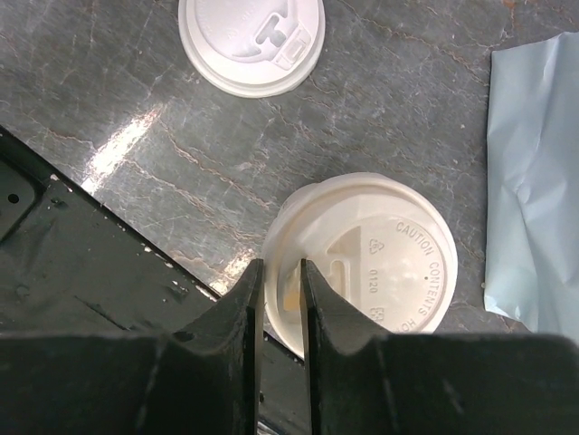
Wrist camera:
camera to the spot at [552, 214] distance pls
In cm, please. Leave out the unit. 20.4
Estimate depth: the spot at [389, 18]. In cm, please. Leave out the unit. 23.8
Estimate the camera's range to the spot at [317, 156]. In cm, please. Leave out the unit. 25.4
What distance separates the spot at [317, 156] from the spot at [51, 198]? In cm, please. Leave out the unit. 18.3
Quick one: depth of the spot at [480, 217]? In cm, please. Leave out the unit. 28.4
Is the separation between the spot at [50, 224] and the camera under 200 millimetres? no
